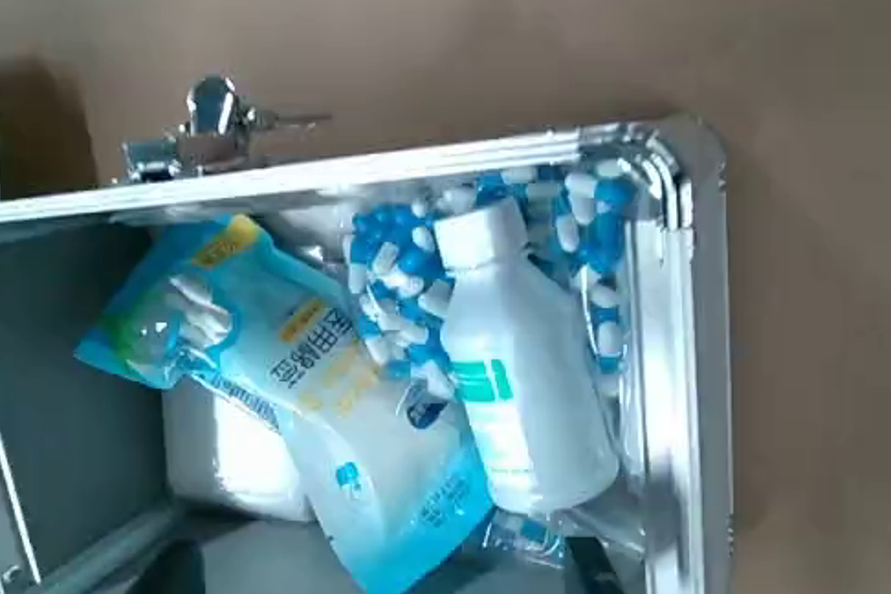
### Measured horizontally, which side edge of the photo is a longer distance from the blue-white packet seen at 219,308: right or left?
Right

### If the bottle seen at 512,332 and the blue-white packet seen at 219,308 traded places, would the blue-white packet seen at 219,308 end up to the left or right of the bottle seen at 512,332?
Right

